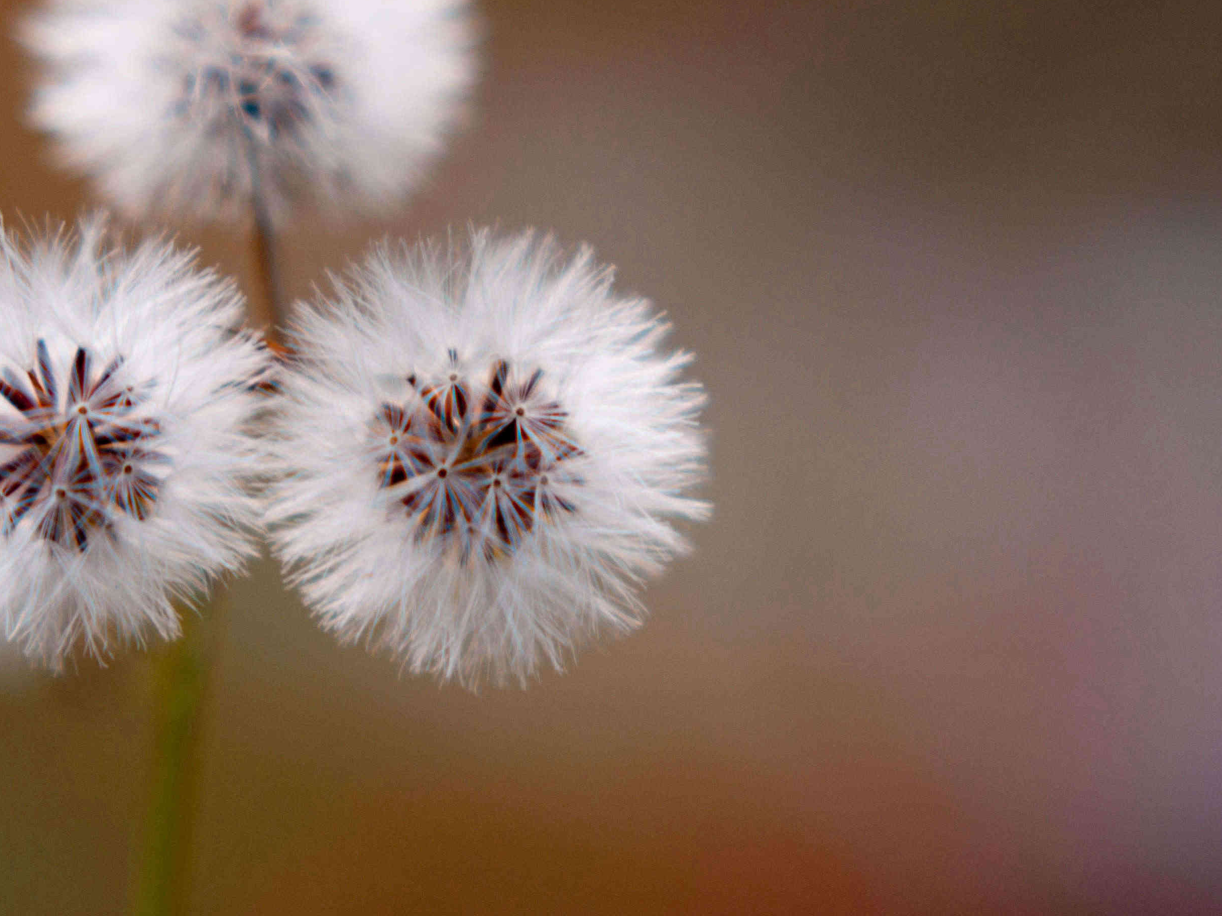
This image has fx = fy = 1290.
Q: I'd like the distance from the camera to the point at column 370, row 32. In centimeters, please. Digits only.
A: 7
Q: In this image, is the thin brown stem at pixel column 264, row 272 over 8cm away from the camera? Reply YES or NO.
A: NO
Q: For this image, determine the depth of the point at column 563, row 535. In centimeters, please. Digits only.
A: 5
Q: If I'm looking through this camera, how far away is the flower stalk at pixel column 175, row 773, in centimeters? Digits only.
A: 6
Q: Give me the depth of the white fluffy seed head at pixel column 481, row 454. In centimeters, please. Digits only.
A: 5
Q: Find the distance between the point at column 449, row 372 and the camera. In centimeters, please. Digits only.
A: 5
